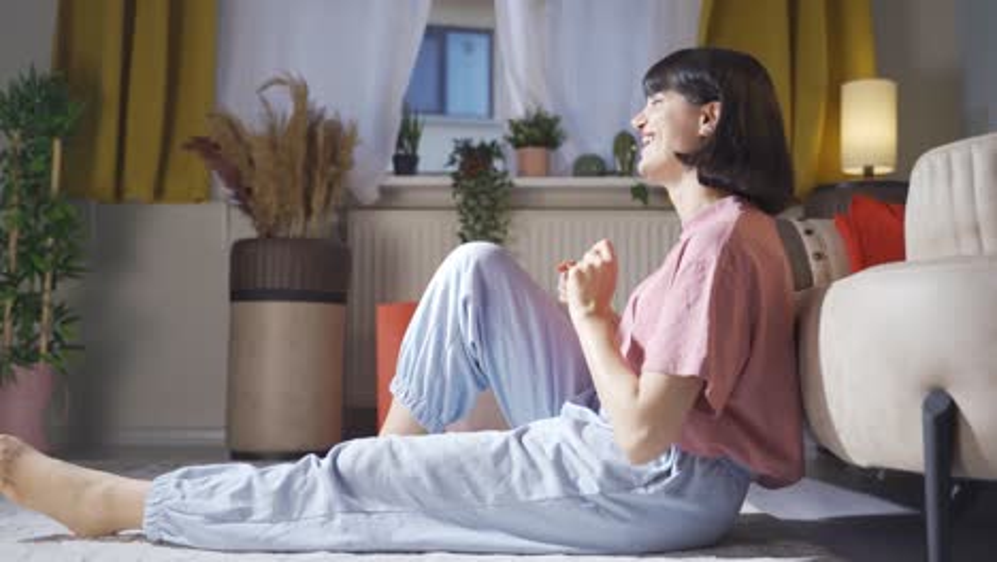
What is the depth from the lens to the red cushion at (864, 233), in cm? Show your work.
Edges: (858, 194), (858, 271)
Physical span parallel to the image plane ≈ 18.2 cm
Span in the image = 271 - 194 = 77 px
Focal length ≈ 1070 px
Depth = focal length × physical span / span in the image = 1070 × 18.2 / 77 = 252.9 cm
